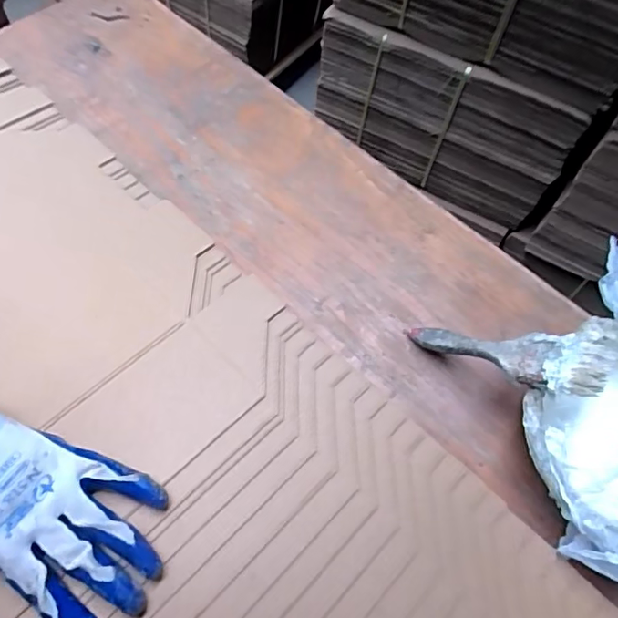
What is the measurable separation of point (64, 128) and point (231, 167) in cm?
19.8

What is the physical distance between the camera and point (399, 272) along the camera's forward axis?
57.0 cm

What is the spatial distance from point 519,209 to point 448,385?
0.67 metres

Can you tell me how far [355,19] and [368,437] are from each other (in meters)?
0.83

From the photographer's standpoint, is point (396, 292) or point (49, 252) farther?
point (396, 292)

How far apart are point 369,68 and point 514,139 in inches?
11.83

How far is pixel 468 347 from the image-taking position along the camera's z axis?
0.48 meters

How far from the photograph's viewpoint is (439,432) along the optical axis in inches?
18.69

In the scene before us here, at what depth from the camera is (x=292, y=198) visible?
614 mm

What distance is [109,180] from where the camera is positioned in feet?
1.77

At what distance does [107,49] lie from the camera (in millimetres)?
743

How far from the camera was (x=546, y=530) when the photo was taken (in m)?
0.44

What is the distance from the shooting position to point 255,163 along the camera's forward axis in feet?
2.11

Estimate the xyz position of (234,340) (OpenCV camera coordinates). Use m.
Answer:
(-0.065, 0.028, 0.441)

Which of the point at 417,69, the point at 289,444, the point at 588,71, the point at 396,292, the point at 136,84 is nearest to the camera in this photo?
the point at 289,444

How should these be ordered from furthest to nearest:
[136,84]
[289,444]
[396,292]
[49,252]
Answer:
[136,84] → [396,292] → [49,252] → [289,444]

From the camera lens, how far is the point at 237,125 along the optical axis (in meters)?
0.68

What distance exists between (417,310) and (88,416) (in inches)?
13.35

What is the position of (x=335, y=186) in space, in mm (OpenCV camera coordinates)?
(32, -149, 627)

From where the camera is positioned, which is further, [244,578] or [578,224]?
[578,224]

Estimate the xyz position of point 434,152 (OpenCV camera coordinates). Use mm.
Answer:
(251, -315, 1050)

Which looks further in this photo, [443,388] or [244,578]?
[443,388]

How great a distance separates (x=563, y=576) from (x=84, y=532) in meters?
0.36
